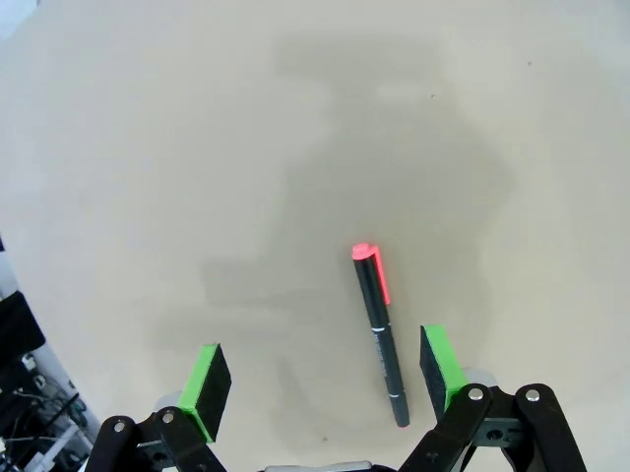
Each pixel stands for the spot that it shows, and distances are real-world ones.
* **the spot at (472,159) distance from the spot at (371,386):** 0.150 m
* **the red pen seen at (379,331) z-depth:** 0.190 m
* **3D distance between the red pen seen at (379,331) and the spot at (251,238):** 0.087 m
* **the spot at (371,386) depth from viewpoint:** 0.216 m
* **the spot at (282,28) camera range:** 0.154 m
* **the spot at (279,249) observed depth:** 0.193 m
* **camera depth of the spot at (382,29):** 0.148 m
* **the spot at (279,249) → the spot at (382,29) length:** 0.126 m
